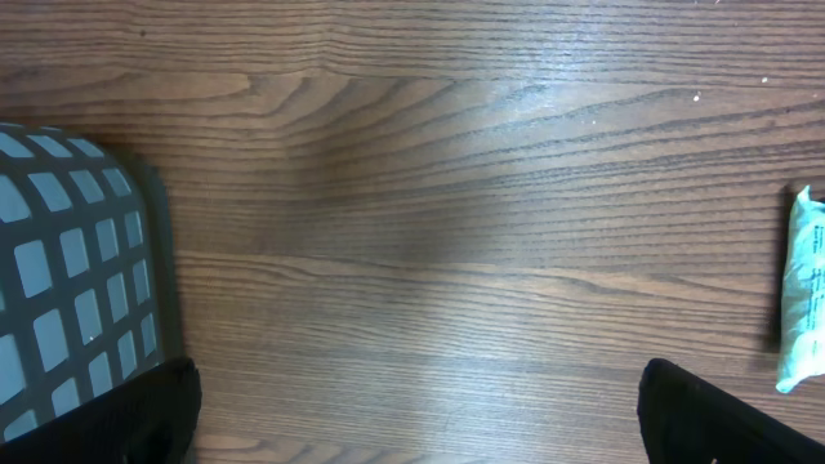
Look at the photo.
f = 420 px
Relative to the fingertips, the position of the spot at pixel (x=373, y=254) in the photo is higher.
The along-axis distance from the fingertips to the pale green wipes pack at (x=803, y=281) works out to 15 centimetres.
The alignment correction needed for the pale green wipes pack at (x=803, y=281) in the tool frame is 25 centimetres to the right and 7 centimetres down.
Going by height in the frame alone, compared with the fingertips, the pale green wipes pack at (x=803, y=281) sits higher.
